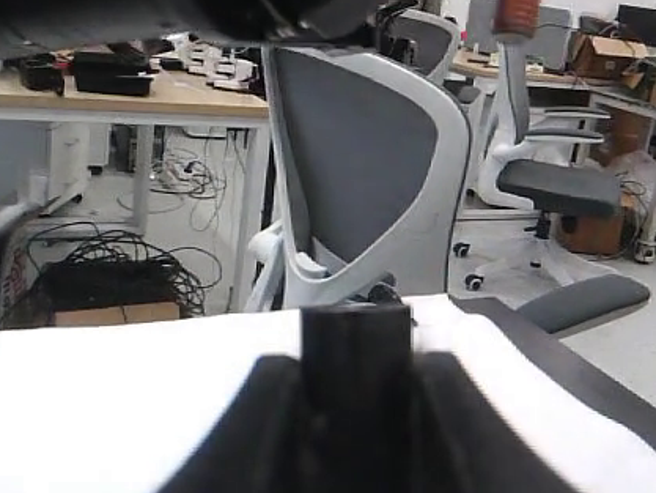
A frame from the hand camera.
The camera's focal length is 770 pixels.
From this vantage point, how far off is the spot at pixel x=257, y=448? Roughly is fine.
9cm
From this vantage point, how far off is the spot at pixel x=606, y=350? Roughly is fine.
247cm
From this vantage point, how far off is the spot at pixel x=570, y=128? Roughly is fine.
312cm
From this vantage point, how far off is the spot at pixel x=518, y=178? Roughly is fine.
278cm
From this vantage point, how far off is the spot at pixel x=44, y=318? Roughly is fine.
193cm
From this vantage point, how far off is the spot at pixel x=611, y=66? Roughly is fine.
338cm
